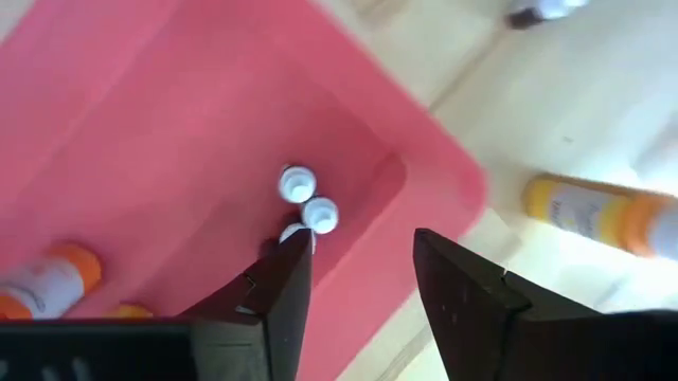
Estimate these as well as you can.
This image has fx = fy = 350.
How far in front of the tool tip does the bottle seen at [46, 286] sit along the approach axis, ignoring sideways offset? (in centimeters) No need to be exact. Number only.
4
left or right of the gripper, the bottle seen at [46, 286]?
left
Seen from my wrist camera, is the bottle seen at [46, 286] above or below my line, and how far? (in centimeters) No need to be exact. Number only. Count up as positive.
-4
